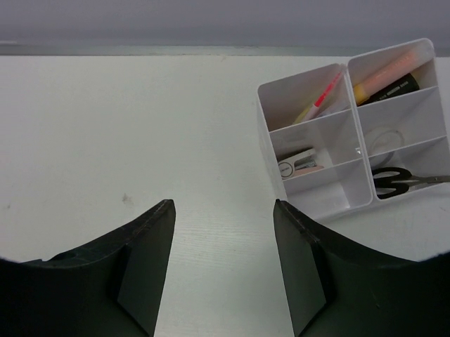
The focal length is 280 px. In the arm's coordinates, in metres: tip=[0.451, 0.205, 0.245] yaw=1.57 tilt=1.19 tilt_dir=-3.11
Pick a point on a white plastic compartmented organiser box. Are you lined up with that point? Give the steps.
White plastic compartmented organiser box: at (344, 140)
Going straight down, the gripper lands at: (242, 240)
Offset right in the image ≈ 0.128 m
Offset up in the image ≈ 0.109 m
Image right, in the arm's axes = (cos(yaw), sin(yaw)) = (cos(1.57), sin(1.57)) = (0.001, 1.000)
Image up, in the arm's axes = (-sin(yaw), cos(yaw)) = (-1.000, 0.001)
Move = offset right × image right + offset up × image up = 0.128 × (0.001, 1.000) + 0.109 × (-1.000, 0.001) = (-0.109, 0.128) m
New position = tip + move = (0.451, 0.205) + (-0.109, 0.128) = (0.342, 0.333) m
Distance to move = √((-0.109)² + 0.128²) = 0.168 m
Lined up (within 0.02 m)? 0.168 ≥ 0.02, so no
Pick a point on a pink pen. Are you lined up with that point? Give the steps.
Pink pen: at (313, 111)
Going straight down, the gripper lands at: (242, 240)
Offset right in the image ≈ 0.090 m
Offset up in the image ≈ 0.137 m
Image right, in the arm's axes = (cos(yaw), sin(yaw)) = (cos(1.57), sin(1.57)) = (0.001, 1.000)
Image up, in the arm's axes = (-sin(yaw), cos(yaw)) = (-1.000, 0.001)
Move = offset right × image right + offset up × image up = 0.090 × (0.001, 1.000) + 0.137 × (-1.000, 0.001) = (-0.137, 0.090) m
New position = tip + move = (0.451, 0.205) + (-0.137, 0.090) = (0.314, 0.295) m
Distance to move = √((-0.137)² + 0.090²) = 0.164 m
Lined up (within 0.02 m)? 0.164 ≥ 0.02, so no
